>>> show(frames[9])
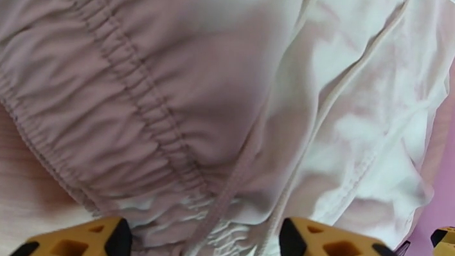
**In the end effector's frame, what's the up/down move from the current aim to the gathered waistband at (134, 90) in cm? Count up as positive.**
4.4

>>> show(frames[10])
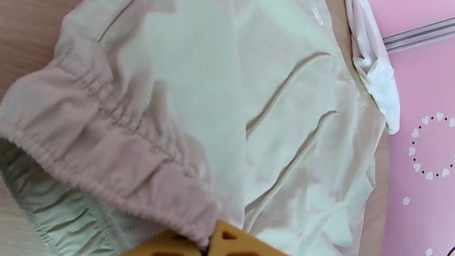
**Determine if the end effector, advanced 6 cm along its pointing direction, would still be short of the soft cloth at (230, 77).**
Yes

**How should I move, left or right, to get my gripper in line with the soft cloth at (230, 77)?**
right

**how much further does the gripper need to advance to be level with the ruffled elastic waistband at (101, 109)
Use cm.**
2.5

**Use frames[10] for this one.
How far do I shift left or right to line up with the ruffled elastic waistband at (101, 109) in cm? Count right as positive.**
-3.9

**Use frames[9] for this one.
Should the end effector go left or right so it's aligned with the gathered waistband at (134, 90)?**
left

